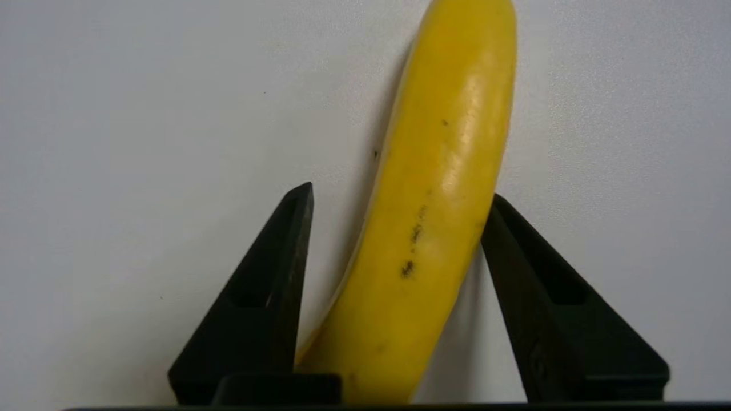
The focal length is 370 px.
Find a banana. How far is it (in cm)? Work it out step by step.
Position in the image: (372, 344)
Opposite edges: (376, 182), (484, 222)
Apparent size = √((484 − 376)² + (222 − 182)²) = 115 px
Real size ≈ 3.2 cm
Distance from the camera = focal length × real size / apparent size = 370 × 3.2 / 115 = 10.3 cm
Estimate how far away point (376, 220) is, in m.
0.102
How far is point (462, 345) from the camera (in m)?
0.130
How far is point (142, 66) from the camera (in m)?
0.132
